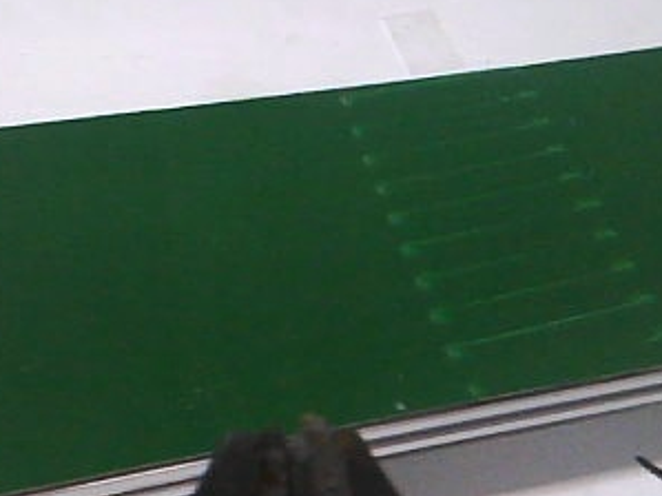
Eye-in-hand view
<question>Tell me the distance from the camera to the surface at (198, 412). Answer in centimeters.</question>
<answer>About 33.1 centimetres.</answer>
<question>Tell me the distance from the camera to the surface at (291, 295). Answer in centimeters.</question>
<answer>About 36.4 centimetres.</answer>
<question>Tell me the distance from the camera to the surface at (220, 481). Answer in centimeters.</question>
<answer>About 10.3 centimetres.</answer>
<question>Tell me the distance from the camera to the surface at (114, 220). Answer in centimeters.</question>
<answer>About 37.5 centimetres.</answer>
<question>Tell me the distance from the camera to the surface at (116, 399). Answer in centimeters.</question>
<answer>About 33.1 centimetres.</answer>
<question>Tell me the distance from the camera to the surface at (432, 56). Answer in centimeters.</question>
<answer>About 55.4 centimetres.</answer>
